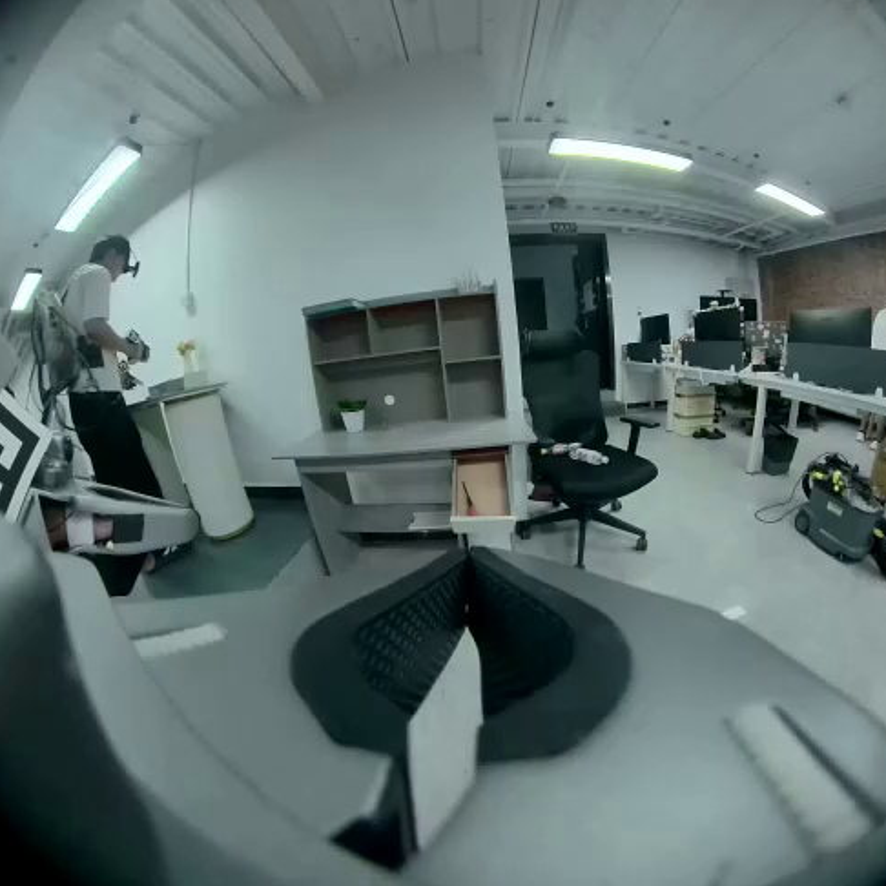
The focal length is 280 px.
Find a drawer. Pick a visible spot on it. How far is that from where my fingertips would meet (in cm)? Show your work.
Where the fingertips would meet: at (455, 544), depth: about 10.7 cm
Drawer: at (482, 473), depth: about 101.5 cm
Ahead = object depth - fingertip depth = 101.5 - 10.7 = 90.8 cm
Right of the fingertips: about 4.2 cm
Down from the fingertips: about 16.6 cm
Straight-line distance = sqrt(ahead^2 + right^2 + down^2) = sqrt(90.8^2 + 4.2^2 + 16.6^2) = 92.4 cm
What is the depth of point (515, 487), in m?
1.466
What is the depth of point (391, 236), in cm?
118.3
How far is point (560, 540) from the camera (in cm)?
142.7
